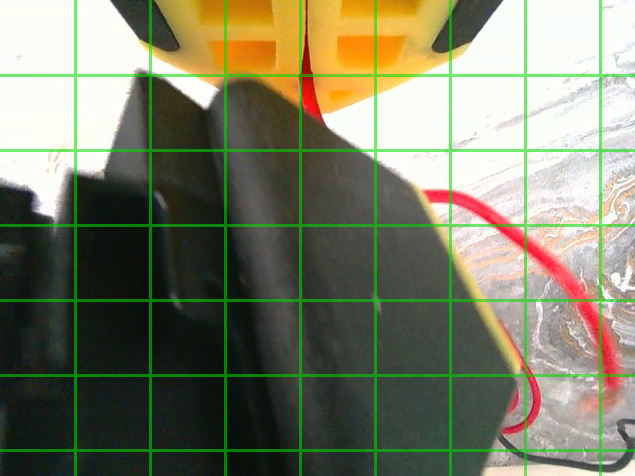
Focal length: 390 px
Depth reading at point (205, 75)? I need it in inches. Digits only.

2.8

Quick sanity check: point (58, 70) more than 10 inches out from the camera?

No

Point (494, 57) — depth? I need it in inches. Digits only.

5.7

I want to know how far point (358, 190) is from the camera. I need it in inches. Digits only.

2.1

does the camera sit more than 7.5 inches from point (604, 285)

No

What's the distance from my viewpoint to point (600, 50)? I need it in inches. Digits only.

5.4

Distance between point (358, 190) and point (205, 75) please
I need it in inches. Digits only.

1.5

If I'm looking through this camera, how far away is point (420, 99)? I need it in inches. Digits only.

6.0

